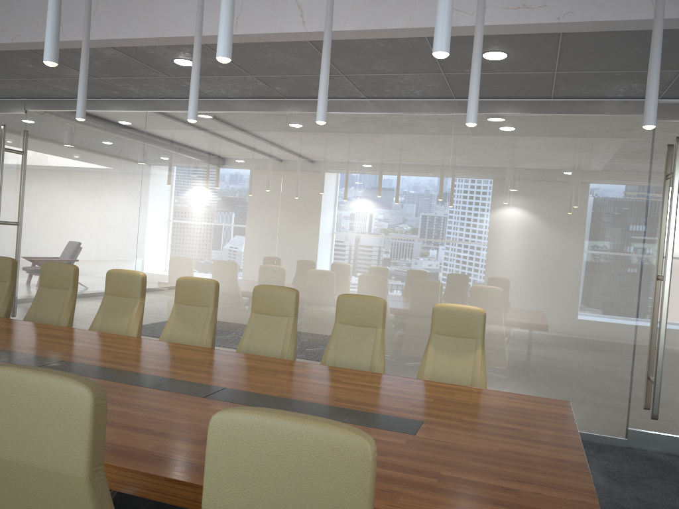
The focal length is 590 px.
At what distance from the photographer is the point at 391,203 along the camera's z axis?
6691mm

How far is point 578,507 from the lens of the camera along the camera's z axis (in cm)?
226

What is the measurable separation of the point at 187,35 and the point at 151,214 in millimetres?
3182

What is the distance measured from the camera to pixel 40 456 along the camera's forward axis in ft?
5.37

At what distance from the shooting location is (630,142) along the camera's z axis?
594 cm

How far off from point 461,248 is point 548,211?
0.97m

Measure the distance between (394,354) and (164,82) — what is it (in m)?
4.07

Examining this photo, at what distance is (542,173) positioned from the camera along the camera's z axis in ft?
20.3

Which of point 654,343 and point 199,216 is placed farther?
point 199,216

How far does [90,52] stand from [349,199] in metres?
3.09

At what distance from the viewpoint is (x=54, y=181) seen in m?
8.16

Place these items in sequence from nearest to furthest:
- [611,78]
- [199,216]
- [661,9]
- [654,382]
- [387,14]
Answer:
[661,9] < [387,14] < [611,78] < [654,382] < [199,216]

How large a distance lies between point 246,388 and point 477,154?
13.0ft

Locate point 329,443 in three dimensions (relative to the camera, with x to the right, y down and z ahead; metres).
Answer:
(-0.02, 0.44, 1.38)

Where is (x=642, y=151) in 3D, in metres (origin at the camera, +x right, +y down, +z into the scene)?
(3.04, -1.03, 5.90)

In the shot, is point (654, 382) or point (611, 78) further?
point (654, 382)

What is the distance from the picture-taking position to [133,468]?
7.52ft

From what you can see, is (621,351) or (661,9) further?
(621,351)

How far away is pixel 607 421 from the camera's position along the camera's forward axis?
5992 mm

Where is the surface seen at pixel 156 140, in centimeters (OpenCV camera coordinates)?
(-239, -149, 766)

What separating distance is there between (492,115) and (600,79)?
1.23m

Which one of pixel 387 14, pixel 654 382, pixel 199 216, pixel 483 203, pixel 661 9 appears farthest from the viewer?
pixel 199 216

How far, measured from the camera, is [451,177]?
6481 millimetres
